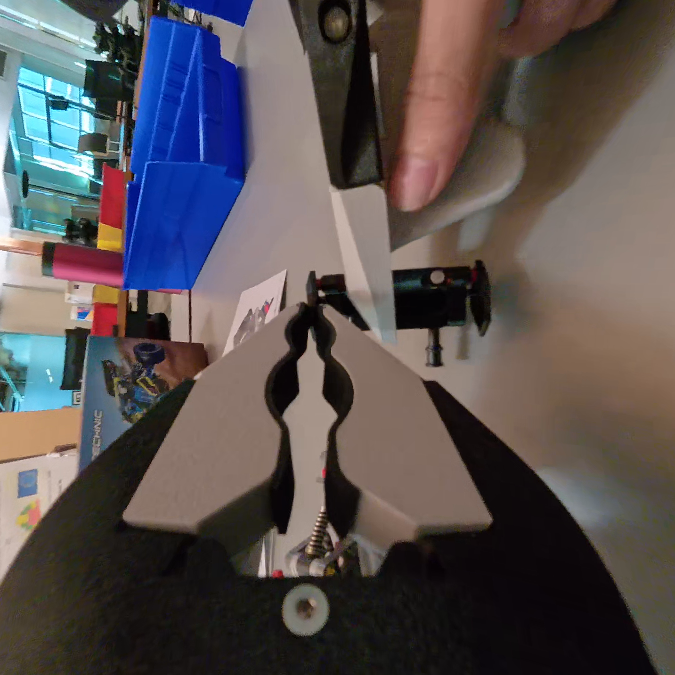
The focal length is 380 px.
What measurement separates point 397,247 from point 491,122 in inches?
1.74

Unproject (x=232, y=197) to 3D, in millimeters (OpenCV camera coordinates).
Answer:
(-126, -163, 442)

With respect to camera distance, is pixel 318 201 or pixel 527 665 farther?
pixel 318 201

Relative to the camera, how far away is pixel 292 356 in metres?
0.105

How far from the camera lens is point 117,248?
6.123 feet

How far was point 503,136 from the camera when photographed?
0.121 m

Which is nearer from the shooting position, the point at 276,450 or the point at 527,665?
the point at 527,665

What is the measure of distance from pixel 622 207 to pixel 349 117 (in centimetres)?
8.7

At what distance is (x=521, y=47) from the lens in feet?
0.410

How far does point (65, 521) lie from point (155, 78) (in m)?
0.600

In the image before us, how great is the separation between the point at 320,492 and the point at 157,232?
38.4 centimetres

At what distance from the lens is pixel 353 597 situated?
0.050 metres

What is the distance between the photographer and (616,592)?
58 mm

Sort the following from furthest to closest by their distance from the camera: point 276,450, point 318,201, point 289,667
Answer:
point 318,201, point 276,450, point 289,667

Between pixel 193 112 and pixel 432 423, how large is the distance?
0.605 m

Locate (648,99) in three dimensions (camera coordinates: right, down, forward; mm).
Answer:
(90, -69, 121)

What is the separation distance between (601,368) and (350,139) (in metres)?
0.101

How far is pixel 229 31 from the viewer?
0.611 m

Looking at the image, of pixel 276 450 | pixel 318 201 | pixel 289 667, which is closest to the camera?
pixel 289 667

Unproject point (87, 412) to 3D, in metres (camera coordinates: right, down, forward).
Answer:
(-0.270, 0.082, 0.384)

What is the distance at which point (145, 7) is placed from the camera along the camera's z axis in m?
2.665

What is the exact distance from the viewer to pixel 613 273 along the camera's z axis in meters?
0.124
